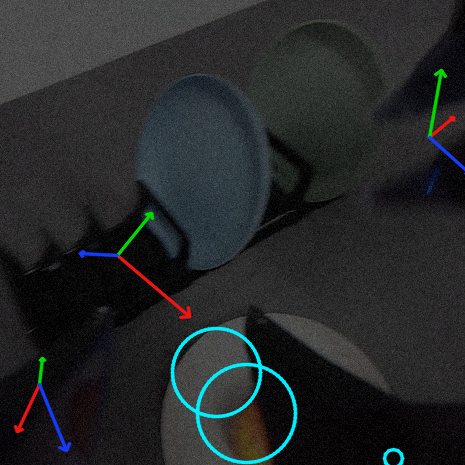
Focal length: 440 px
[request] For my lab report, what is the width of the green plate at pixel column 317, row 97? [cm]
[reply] 15.4 centimeters
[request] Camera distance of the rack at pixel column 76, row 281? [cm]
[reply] 48.7 centimeters
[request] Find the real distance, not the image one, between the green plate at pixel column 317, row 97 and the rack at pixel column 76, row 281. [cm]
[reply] 35.2 centimeters
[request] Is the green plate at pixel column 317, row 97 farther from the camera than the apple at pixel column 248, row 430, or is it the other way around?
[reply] the green plate
